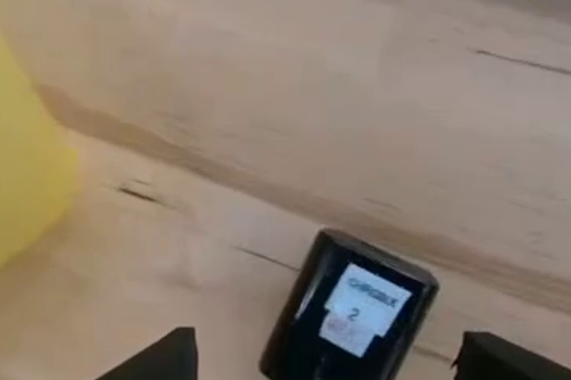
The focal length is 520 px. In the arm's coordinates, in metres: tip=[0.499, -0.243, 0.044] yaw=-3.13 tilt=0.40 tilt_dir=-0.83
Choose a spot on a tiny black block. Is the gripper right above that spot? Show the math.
Tiny black block: at (347, 328)
Where the gripper would land: (345, 332)
Gap right in the image ≈ 0.001 m
Gap up in the image ≈ 0.001 m
Image right, in the arm's axes = (cos(yaw), sin(yaw)) = (cos(-3.13), sin(-3.13)) = (-1.000, -0.012)
Image up, in the arm's axes = (-sin(yaw), cos(yaw)) = (0.012, -1.000)
Move = gap right × image right + gap up × image up = 0.001 × (-1.000, -0.012) + 0.001 × (0.012, -1.000) = (-0.001, -0.001) m
New position = tip + move = (0.499, -0.243) + (-0.001, -0.001) = (0.498, -0.244) m
Length of the move = √((-0.001)² + (-0.001)²) = 0.001 m
Lined up (within 0.02 m)? 0.001 < 0.02, so yes
